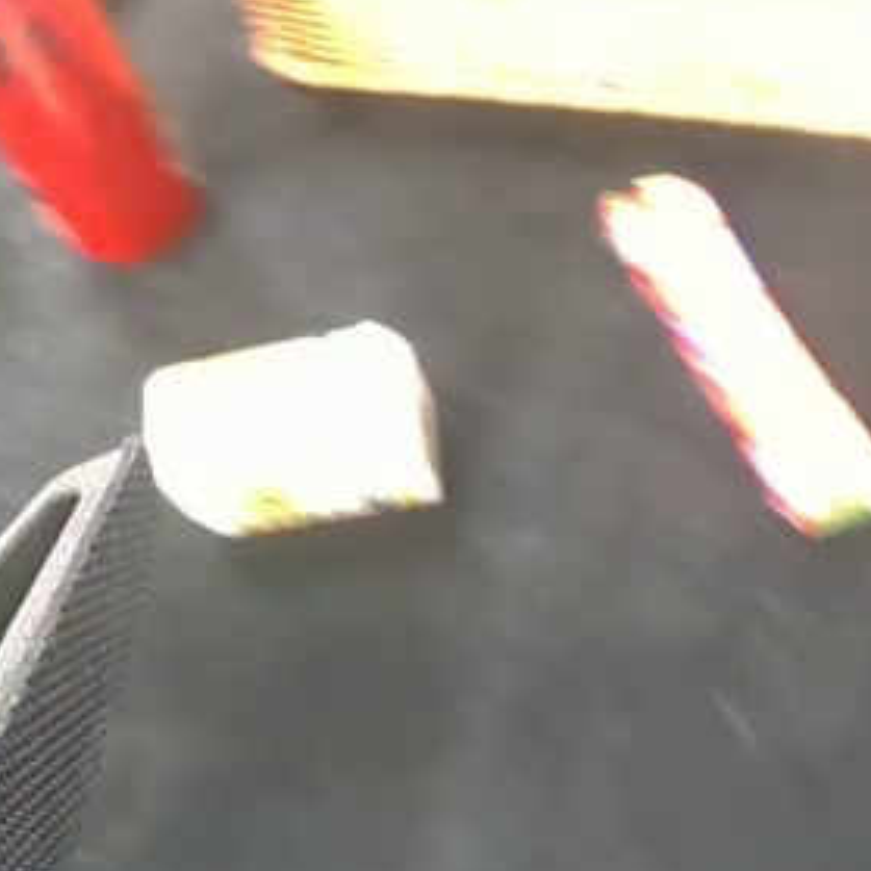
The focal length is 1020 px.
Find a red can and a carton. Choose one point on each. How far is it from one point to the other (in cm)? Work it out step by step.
Red can: pixel (35, 104), depth ≈ 32.5 cm
Carton: pixel (291, 432), depth ≈ 30.9 cm
Difference across the image ≈ 13.8 cm
Depth difference = 32.5 − 30.9 = 1.6 cm
Distance = √(difference across the image² + depth difference²) = √(13.8² + 1.6²) = 13.9 cm
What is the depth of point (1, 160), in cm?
43.9
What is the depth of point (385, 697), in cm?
31.5
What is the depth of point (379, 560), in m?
0.333
